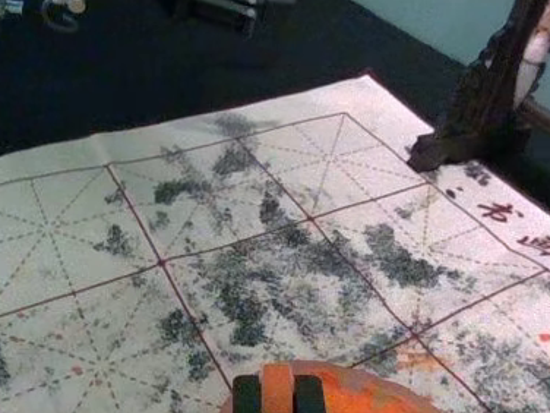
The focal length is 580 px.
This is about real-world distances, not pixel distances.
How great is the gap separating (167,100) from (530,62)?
25.7cm

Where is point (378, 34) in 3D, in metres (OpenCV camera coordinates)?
(0.103, -0.173, 0.585)

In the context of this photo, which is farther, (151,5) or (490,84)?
(151,5)

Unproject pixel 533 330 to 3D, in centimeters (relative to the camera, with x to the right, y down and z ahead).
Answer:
(13.2, 6.4, 30.0)

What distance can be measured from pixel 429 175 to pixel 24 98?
0.304 meters

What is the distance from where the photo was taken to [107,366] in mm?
263

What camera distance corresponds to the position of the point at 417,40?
583mm

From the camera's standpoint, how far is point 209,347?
10.91 inches

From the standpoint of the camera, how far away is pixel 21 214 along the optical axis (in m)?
0.332

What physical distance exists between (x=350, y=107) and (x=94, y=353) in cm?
28.9

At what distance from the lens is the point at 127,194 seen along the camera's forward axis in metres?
0.357

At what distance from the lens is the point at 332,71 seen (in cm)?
51.4

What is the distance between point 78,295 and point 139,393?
68 mm

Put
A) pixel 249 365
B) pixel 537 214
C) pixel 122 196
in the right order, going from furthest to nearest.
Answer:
pixel 537 214
pixel 122 196
pixel 249 365

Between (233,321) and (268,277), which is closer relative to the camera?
(233,321)

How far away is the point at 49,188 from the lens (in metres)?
0.352

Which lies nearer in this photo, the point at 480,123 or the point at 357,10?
the point at 480,123

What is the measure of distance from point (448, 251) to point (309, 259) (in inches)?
3.37

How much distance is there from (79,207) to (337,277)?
15.8 cm

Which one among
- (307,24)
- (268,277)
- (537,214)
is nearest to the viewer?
(268,277)

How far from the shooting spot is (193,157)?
1.299 feet

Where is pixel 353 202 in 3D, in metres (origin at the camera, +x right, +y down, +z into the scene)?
(0.050, -0.002, 0.374)

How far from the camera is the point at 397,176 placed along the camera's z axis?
1.315 feet
